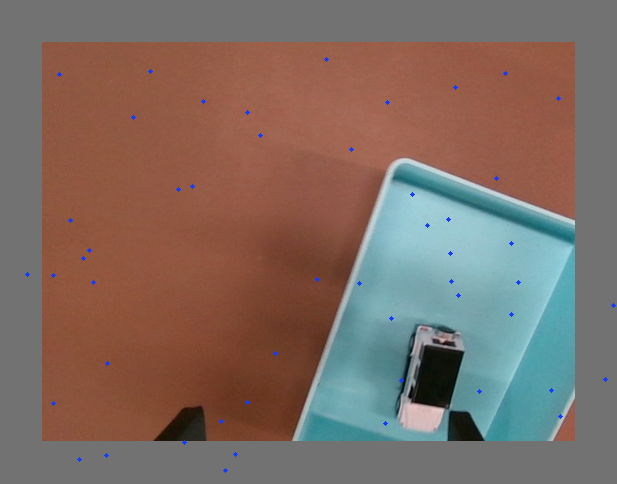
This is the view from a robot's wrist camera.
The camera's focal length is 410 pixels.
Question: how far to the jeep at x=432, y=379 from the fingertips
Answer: 11.5 in

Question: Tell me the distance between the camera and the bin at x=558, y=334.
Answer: 17.1 in

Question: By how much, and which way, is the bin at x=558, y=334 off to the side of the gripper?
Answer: 8.9 in right

